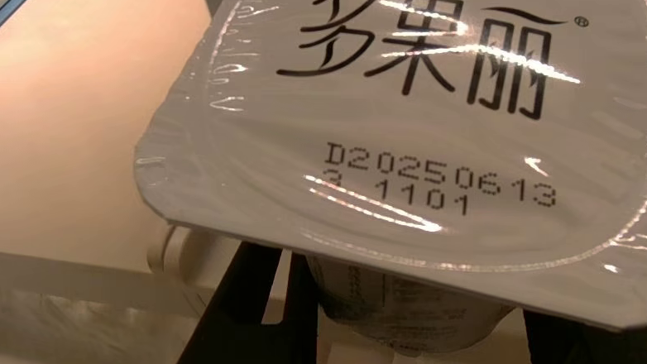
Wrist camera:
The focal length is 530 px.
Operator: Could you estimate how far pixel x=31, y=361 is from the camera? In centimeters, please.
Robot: Approx. 99.1 cm.
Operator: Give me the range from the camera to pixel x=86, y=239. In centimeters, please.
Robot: Approx. 50.4 cm.
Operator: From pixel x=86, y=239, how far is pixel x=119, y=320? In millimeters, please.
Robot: Approx. 405 mm.
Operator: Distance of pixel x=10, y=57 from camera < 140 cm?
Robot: Yep.
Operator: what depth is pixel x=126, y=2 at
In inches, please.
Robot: Approx. 32.1 in.
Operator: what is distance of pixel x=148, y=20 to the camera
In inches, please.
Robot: Approx. 30.3 in.
